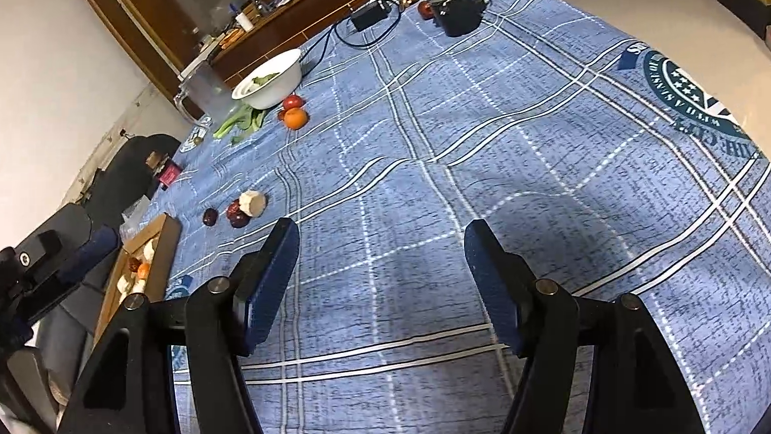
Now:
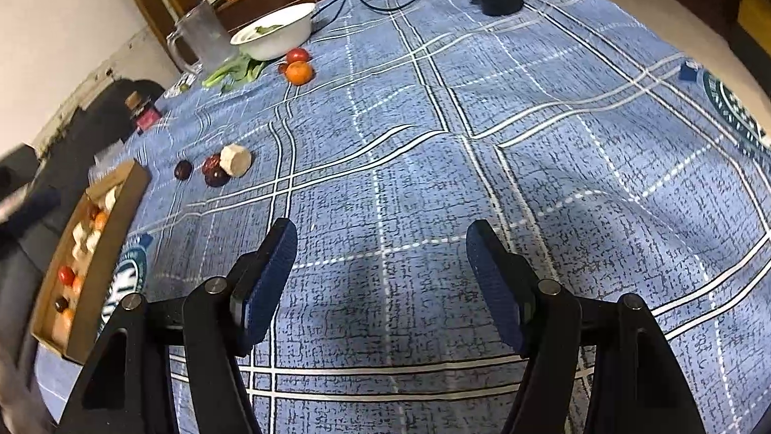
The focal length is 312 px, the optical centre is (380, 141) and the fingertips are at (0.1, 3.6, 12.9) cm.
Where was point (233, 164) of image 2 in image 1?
[251, 207]
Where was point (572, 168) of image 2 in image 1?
[514, 172]
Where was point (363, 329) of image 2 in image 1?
[358, 319]
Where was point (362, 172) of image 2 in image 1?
[351, 200]
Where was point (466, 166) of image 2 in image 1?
[425, 185]
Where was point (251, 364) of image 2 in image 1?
[282, 359]
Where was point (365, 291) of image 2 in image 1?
[358, 291]
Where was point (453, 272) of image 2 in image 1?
[420, 269]
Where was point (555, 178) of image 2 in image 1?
[490, 186]
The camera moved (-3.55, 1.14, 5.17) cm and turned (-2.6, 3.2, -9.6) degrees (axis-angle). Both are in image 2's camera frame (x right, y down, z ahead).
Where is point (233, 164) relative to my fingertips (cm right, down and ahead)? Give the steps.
In image 1: (251, 207)
Lens distortion: too large to triangulate
Depth ≈ 27.0 cm
Right of the camera ≈ -13.8 cm
Down from the camera ≈ 2.2 cm
From the fingertips = (right, down, depth) - fingertips = (-13.8, 2.2, 27.0) - (0.1, 3.6, 12.9) = (-13.9, -1.4, 14.1) cm
Would the fingertips close on that exact spot? no
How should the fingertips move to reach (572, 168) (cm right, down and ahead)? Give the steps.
In image 1: (514, 172)
Lens distortion: too large to triangulate
Depth ≈ 15.6 cm
Right of the camera ≈ 11.2 cm
Down from the camera ≈ 1.6 cm
From the fingertips = (right, down, depth) - fingertips = (11.2, 1.6, 15.6) - (0.1, 3.6, 12.9) = (11.1, -2.0, 2.7) cm
Would the fingertips close on that exact spot? no
